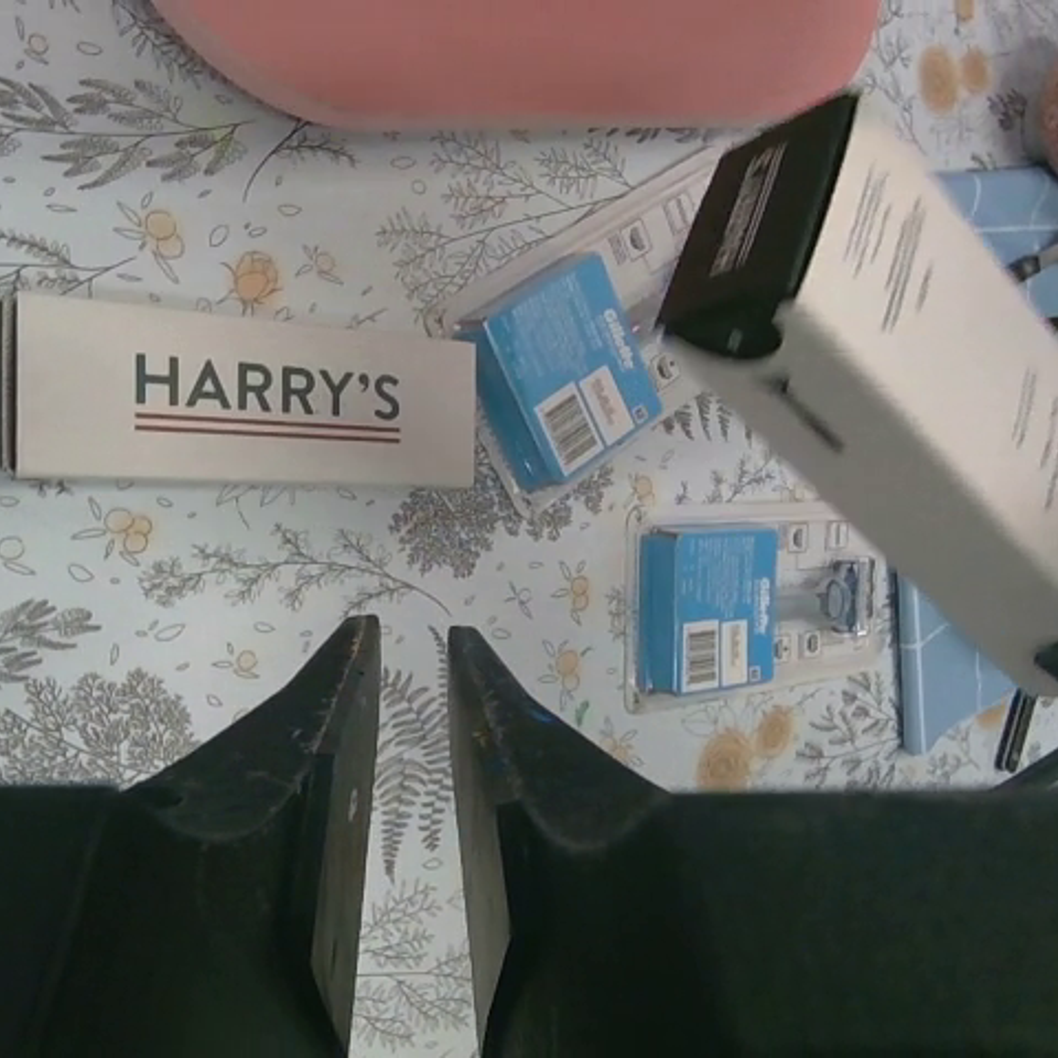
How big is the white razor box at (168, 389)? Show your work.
Real size ≈ 16.7 cm
Edges: (2, 386), (475, 395)
Size in the image = √((475 - 2)² + (395 - 386)²) = 473 px
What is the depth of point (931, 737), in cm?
54.1
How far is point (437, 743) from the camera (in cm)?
37.9
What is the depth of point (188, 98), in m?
0.311
